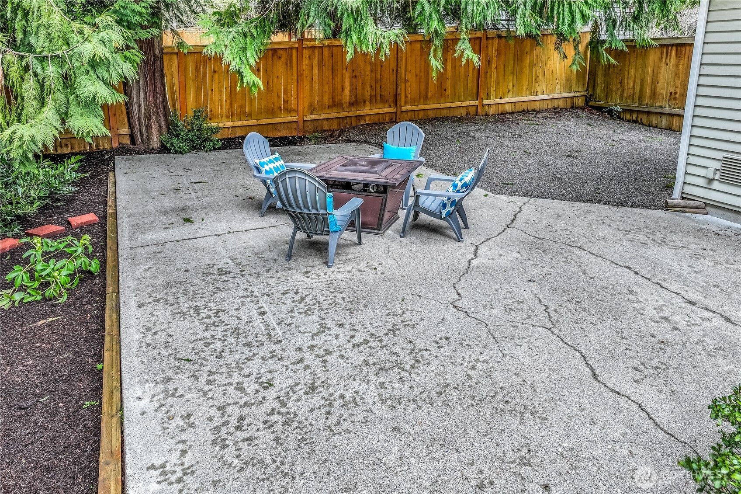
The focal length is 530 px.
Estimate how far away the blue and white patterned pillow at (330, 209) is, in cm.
477.7
